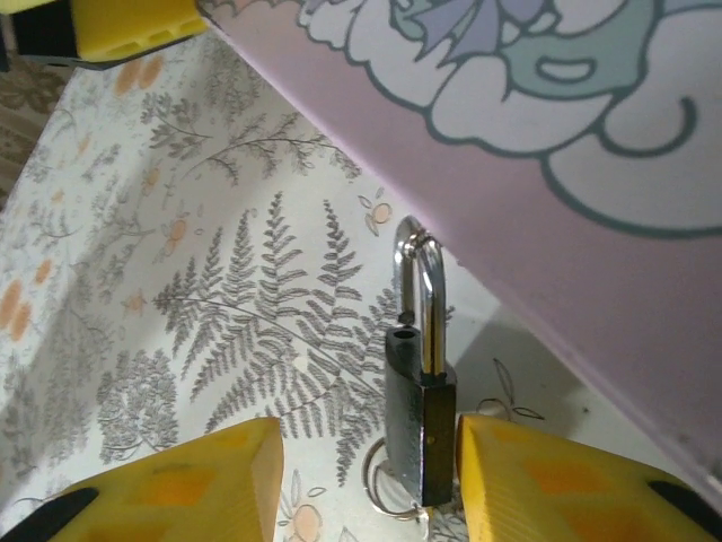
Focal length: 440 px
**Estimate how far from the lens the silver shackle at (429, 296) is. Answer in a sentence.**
The camera is 8.9 centimeters from the silver shackle at (429, 296).

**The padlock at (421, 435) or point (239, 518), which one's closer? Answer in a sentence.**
It's point (239, 518).

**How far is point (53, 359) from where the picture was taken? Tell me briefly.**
Approximately 26.5 centimeters.

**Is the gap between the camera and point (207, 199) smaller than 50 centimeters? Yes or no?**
Yes.

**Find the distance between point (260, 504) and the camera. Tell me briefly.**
7.6 centimeters or so.

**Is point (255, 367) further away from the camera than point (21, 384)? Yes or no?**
No.

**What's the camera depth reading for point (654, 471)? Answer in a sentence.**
It's about 6.6 centimeters away.

